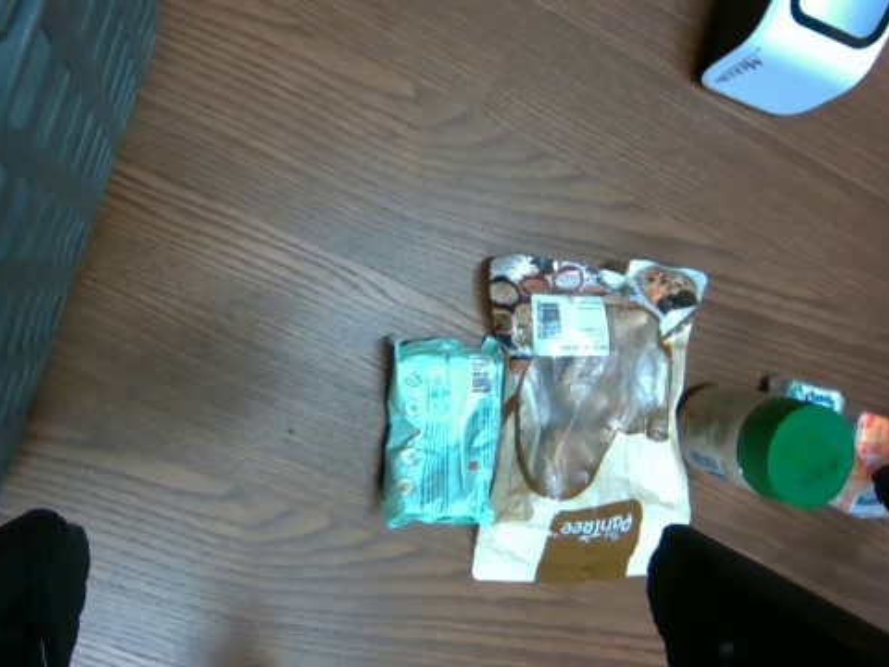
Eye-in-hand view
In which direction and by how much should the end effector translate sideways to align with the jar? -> right: 247 mm
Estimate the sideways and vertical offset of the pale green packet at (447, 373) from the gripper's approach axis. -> right: 52 mm and down: 117 mm
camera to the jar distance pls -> 366 mm
